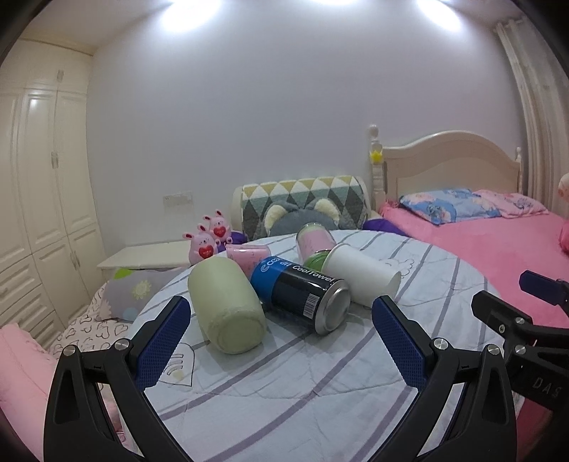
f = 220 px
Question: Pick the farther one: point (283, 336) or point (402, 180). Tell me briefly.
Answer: Of point (283, 336) and point (402, 180), the camera is farther from point (402, 180).

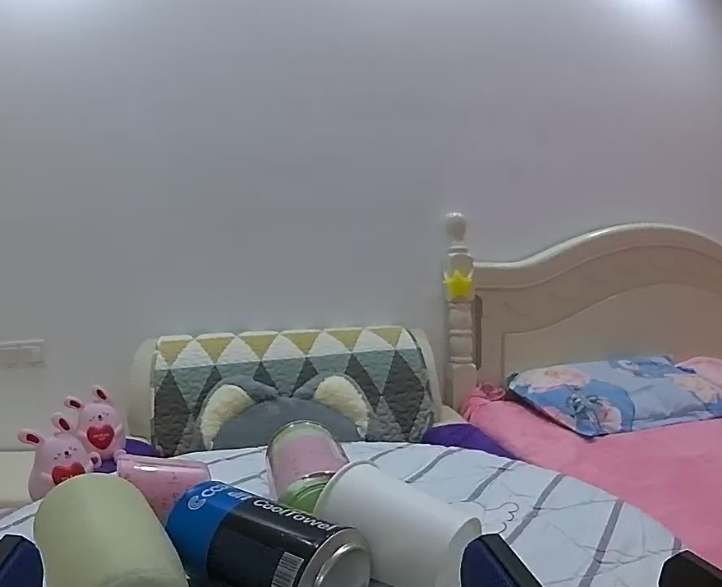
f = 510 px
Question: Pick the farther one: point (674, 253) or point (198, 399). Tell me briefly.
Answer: Of point (674, 253) and point (198, 399), the camera is farther from point (674, 253).

